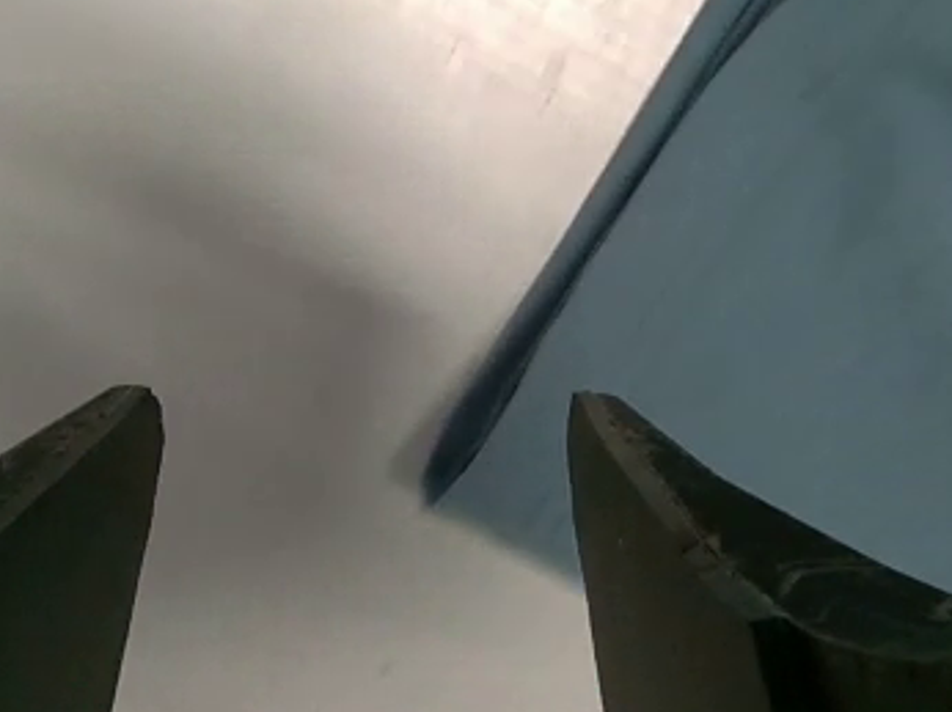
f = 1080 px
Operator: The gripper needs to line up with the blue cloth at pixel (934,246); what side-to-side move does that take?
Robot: Right: 11.5 cm.
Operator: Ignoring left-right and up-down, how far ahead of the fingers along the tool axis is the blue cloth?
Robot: Approx. 6.7 cm.
